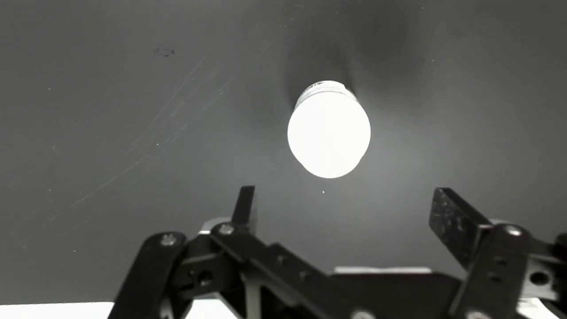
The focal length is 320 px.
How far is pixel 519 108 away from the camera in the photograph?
272mm

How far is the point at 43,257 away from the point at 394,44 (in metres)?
0.440

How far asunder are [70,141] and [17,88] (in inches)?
2.60

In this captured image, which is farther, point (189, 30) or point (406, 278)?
point (189, 30)

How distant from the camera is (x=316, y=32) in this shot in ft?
0.874

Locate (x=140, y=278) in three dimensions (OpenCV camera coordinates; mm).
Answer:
(-40, 33, 90)

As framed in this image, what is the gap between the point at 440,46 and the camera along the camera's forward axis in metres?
0.262

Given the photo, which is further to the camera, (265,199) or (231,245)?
(265,199)

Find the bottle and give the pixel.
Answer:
(328, 133)

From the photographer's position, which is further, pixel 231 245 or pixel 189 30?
pixel 189 30

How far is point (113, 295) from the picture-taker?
39.3cm

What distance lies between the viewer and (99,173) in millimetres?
332

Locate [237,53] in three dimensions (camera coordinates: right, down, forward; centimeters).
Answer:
(-4.1, -9.2, 27.7)

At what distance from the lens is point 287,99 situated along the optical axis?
0.943ft

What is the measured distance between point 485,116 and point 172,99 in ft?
0.902

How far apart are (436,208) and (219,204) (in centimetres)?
22.6

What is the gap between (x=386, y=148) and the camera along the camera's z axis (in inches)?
11.59

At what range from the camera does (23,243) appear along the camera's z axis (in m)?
0.376
